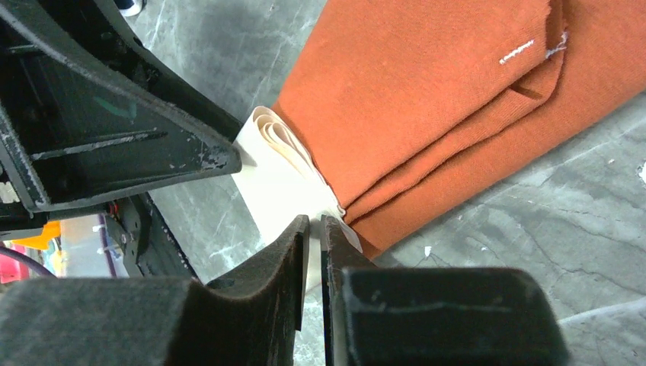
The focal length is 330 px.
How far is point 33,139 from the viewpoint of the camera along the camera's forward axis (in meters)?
0.13

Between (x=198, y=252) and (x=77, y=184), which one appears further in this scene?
(x=198, y=252)

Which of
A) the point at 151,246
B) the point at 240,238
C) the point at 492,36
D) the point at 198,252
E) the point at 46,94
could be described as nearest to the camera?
the point at 492,36

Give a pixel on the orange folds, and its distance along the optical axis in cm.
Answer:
(427, 99), 10.5 cm

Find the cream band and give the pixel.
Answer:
[283, 171]

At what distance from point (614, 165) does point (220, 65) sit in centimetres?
20.0

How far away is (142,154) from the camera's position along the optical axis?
0.489 feet

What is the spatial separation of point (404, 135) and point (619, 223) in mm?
63

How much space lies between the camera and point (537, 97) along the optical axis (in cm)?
8.7

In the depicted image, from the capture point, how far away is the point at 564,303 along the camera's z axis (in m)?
0.10

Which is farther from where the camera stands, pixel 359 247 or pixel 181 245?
pixel 181 245

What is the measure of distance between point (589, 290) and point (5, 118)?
8.06 inches

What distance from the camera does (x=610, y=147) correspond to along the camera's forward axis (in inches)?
3.40

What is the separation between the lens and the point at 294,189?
153 mm

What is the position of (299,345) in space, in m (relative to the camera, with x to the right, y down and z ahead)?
(-0.017, 0.093, 0.187)

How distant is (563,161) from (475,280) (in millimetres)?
80

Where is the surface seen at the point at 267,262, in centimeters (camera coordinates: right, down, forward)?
(-1.7, 2.2, 9.1)

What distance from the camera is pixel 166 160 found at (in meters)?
0.15

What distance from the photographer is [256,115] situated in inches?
6.05
